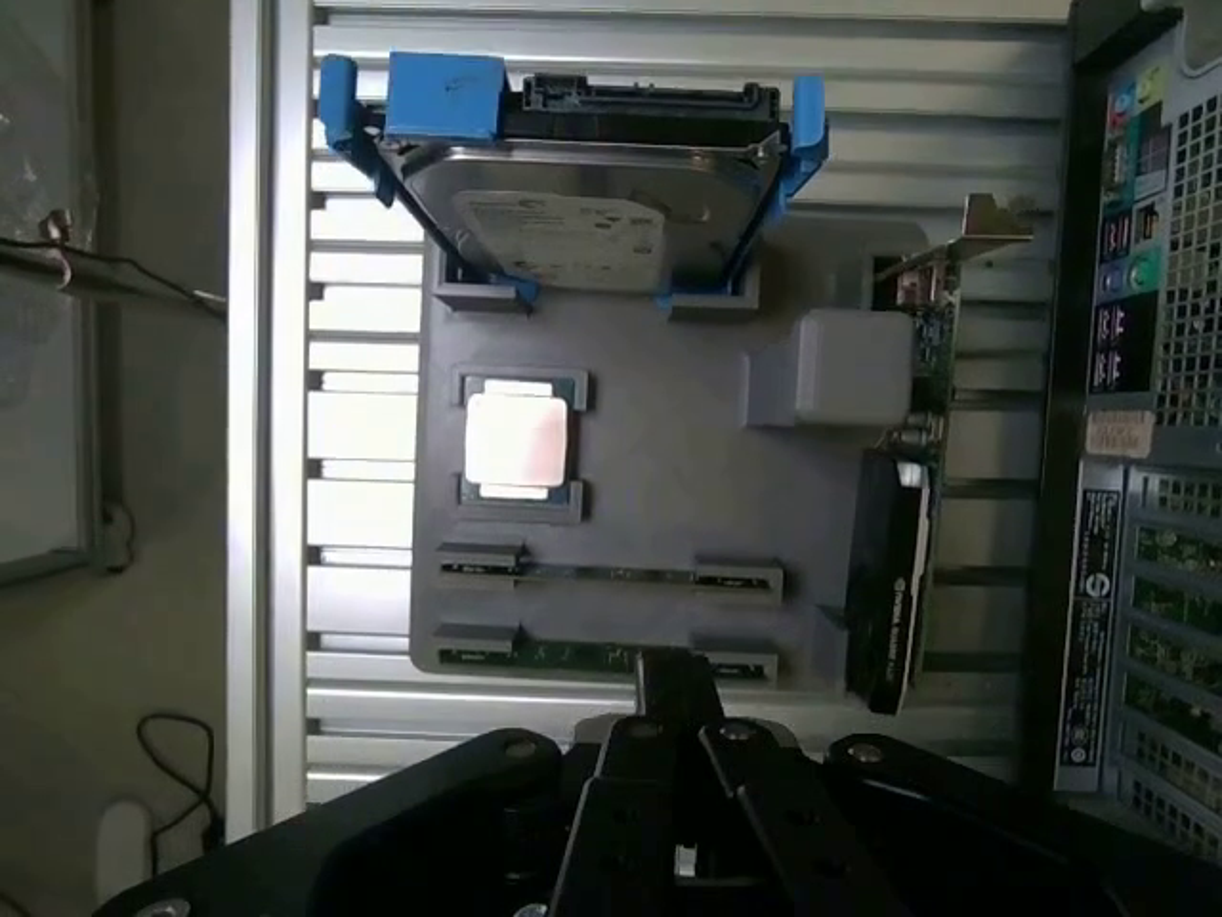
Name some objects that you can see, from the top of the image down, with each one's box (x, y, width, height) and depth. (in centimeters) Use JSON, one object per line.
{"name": "silver hard drive", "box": [319, 53, 510, 245], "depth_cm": 19.3}
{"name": "gray plastic tray", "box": [411, 220, 507, 468], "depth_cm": 32.8}
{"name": "black cable", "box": [136, 711, 87, 164], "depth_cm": 125.1}

